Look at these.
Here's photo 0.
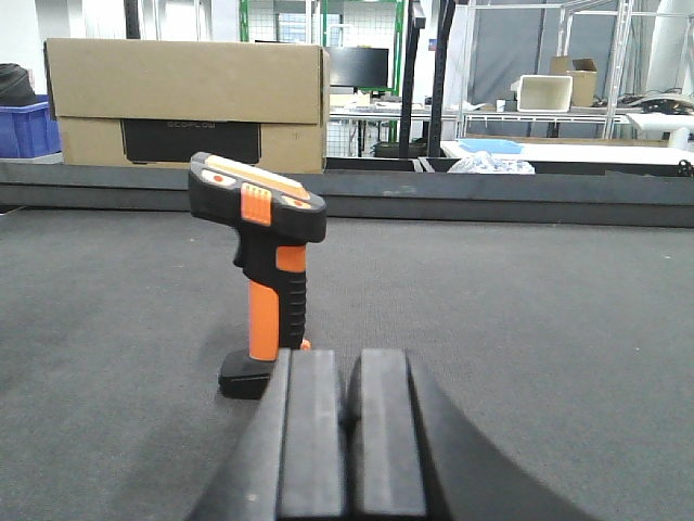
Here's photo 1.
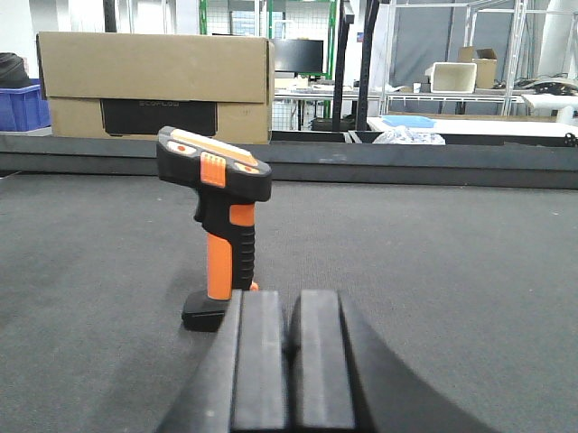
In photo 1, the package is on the left.
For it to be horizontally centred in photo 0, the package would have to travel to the right.
